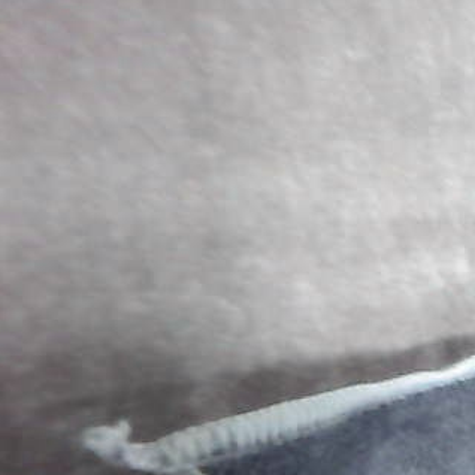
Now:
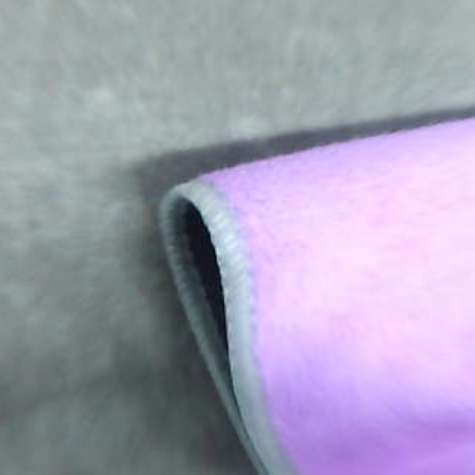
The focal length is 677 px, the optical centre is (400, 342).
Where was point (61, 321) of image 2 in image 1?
out of view
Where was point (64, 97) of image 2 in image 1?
out of view
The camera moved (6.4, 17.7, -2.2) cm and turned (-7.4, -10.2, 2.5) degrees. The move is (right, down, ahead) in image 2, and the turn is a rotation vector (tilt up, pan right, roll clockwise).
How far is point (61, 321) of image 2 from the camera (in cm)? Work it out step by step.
Match in image 1: out of view, so can't triangulate
Depth: about 14.9 cm
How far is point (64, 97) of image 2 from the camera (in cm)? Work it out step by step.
Match in image 1: out of view, so can't triangulate
Depth: about 15.1 cm
